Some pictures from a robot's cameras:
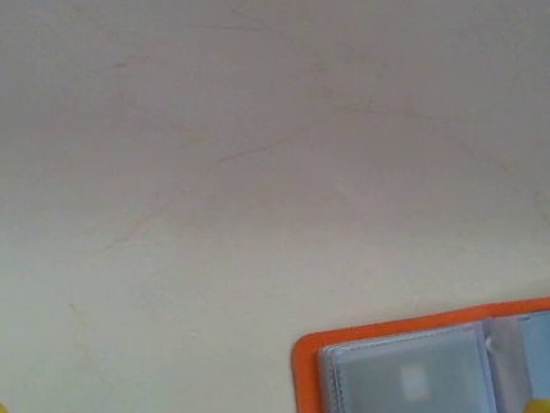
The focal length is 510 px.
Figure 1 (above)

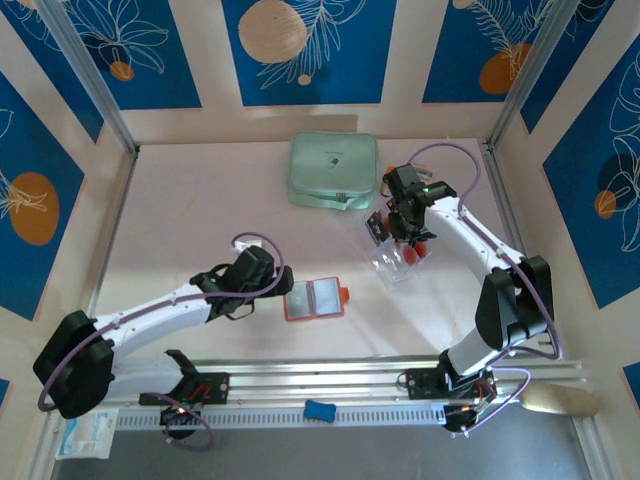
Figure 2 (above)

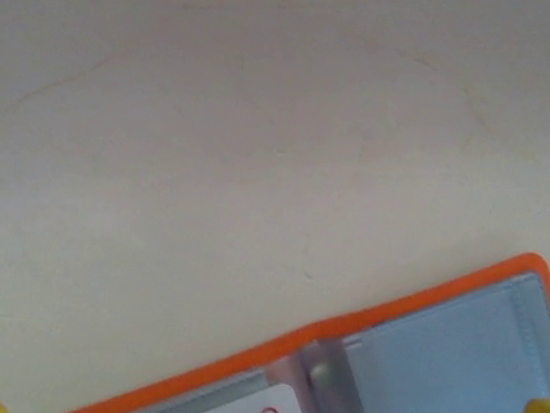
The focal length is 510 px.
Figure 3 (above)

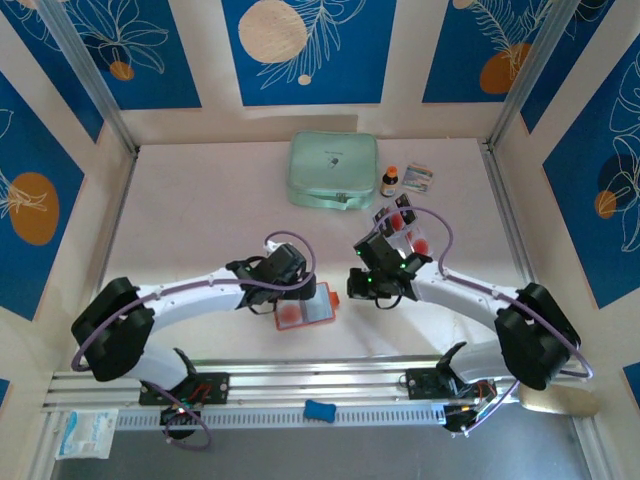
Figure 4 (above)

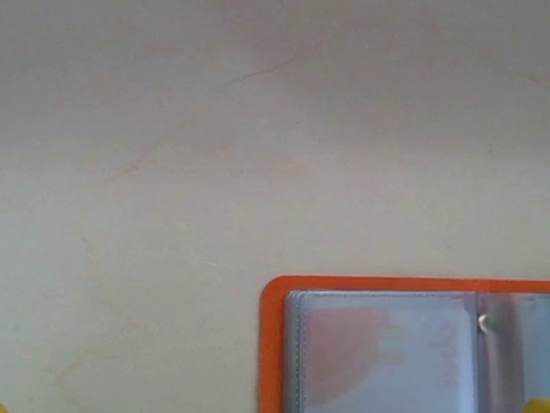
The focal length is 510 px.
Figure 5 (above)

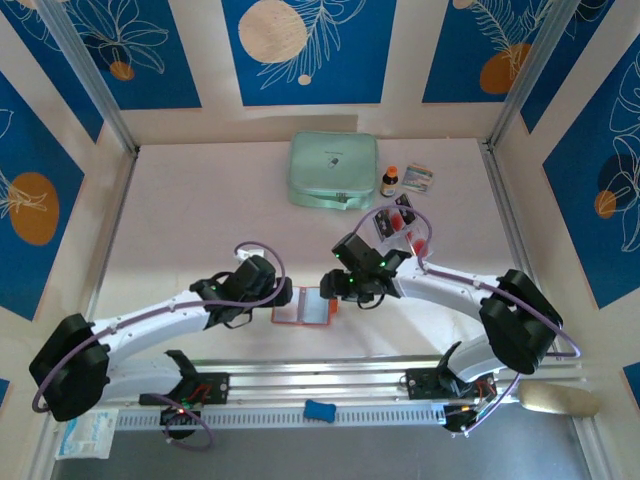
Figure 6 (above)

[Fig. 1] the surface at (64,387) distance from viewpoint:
0.141 meters.
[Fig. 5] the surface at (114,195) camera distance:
0.147 meters.
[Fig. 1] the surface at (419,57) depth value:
0.201 meters.
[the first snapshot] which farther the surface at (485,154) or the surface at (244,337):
The surface at (485,154).
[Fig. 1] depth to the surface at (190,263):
0.159 meters.
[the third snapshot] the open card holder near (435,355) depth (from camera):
0.138 meters.
